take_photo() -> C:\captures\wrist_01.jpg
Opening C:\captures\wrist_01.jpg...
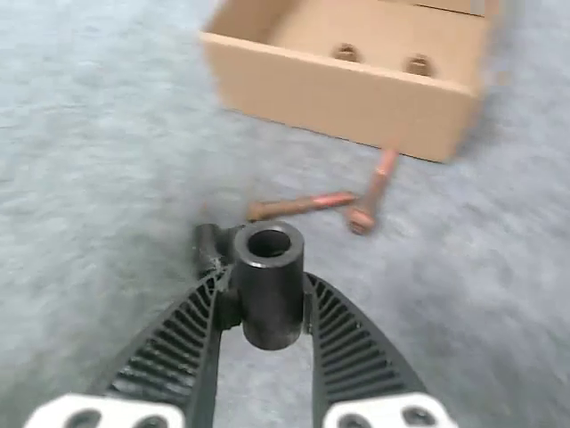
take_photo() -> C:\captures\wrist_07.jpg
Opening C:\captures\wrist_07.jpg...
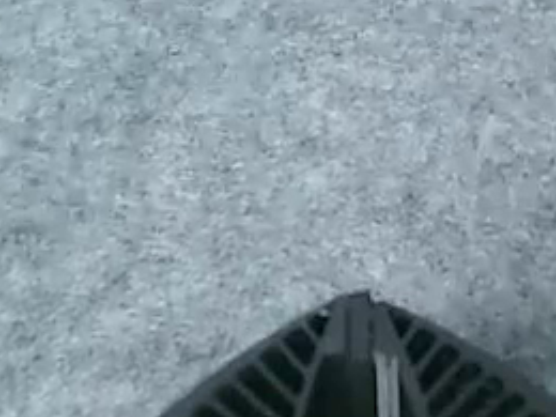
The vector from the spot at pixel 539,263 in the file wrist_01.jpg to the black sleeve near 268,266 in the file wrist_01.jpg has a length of 20.8 cm.
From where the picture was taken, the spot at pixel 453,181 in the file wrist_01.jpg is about 28.1 cm away.
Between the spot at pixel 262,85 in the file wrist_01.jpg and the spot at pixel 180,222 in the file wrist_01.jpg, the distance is 11.6 cm.
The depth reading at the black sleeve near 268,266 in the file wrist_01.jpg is 10.7 cm.
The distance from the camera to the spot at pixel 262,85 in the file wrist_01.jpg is 29.6 cm.
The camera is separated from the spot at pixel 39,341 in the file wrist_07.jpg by 19.3 cm.
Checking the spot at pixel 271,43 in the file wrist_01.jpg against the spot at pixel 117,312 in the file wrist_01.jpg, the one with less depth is the spot at pixel 117,312 in the file wrist_01.jpg.
